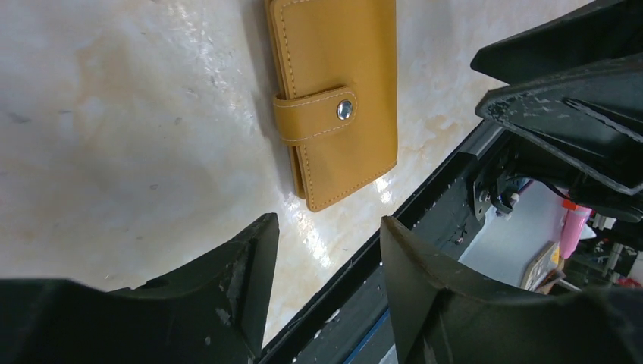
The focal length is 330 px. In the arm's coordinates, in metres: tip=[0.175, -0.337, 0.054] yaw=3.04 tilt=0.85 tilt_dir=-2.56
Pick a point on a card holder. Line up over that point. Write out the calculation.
Card holder: at (334, 37)
Where the gripper would land: (278, 197)
Offset right in the picture ≈ 0.021 m
Offset up in the picture ≈ 0.080 m
Picture right, in the arm's axes = (cos(yaw), sin(yaw)) = (cos(3.04), sin(3.04)) = (-0.995, 0.101)
Picture up, in the arm's axes = (-sin(yaw), cos(yaw)) = (-0.101, -0.995)
Move = offset right * picture right + offset up * picture up = 0.021 * (-0.995, 0.101) + 0.080 * (-0.101, -0.995) = (-0.029, -0.077) m
New position = tip + move = (0.175, -0.337) + (-0.029, -0.077) = (0.146, -0.414) m
Distance to move = sqrt((-0.029)^2 + (-0.077)^2) = 0.082 m
Lined up to begin with (within 0.02 m)? 0.082 >= 0.02, so no
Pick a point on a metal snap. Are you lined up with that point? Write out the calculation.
Metal snap: at (344, 108)
Where the gripper would land: (278, 197)
Offset right in the picture ≈ 0.026 m
Offset up in the picture ≈ 0.048 m
Picture right, in the arm's axes = (cos(yaw), sin(yaw)) = (cos(3.04), sin(3.04)) = (-0.995, 0.101)
Picture up, in the arm's axes = (-sin(yaw), cos(yaw)) = (-0.101, -0.995)
Move = offset right * picture right + offset up * picture up = 0.026 * (-0.995, 0.101) + 0.048 * (-0.101, -0.995) = (-0.031, -0.045) m
New position = tip + move = (0.175, -0.337) + (-0.031, -0.045) = (0.144, -0.382) m
Distance to move = sqrt((-0.031)^2 + (-0.045)^2) = 0.055 m
Lined up (within 0.02 m)? 0.055 >= 0.02, so no
